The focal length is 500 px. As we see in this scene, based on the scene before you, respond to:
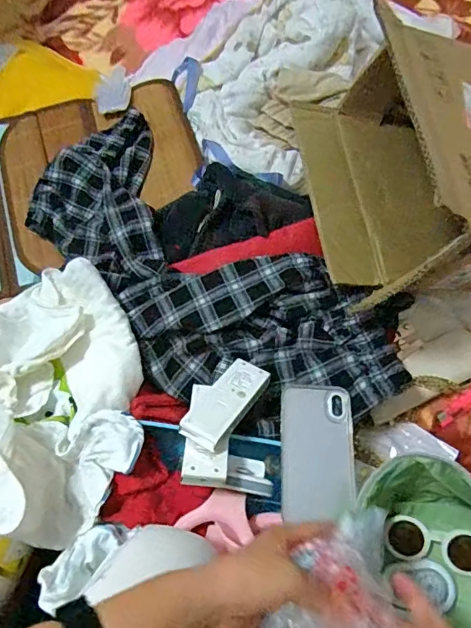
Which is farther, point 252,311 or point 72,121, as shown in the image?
point 72,121

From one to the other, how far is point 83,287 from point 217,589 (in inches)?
15.65

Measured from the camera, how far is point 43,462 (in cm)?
53.4

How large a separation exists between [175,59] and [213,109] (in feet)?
0.529

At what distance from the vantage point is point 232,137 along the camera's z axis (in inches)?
28.91

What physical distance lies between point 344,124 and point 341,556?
56.1 cm

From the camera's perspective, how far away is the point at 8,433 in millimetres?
504

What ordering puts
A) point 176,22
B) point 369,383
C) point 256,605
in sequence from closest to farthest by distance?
point 256,605
point 369,383
point 176,22

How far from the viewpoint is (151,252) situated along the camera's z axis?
25.99 inches

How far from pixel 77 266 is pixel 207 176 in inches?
8.35

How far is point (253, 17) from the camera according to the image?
843mm

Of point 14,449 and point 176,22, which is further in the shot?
point 176,22

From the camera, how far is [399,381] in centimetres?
58.5

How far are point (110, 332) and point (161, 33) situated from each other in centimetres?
65.7

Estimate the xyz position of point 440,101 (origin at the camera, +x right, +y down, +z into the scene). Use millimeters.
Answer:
(233, -242, 568)

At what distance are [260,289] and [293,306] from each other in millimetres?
45

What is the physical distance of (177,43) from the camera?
856 mm

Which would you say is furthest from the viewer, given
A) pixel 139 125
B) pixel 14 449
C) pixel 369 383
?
pixel 139 125

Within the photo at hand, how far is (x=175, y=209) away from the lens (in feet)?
2.207

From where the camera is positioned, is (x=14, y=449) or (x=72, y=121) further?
(x=72, y=121)

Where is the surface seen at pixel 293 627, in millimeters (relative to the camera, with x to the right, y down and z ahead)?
(40, 218, 347)

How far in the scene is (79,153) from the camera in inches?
29.33

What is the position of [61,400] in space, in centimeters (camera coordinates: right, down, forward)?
(-21.2, 10.5, 60.7)
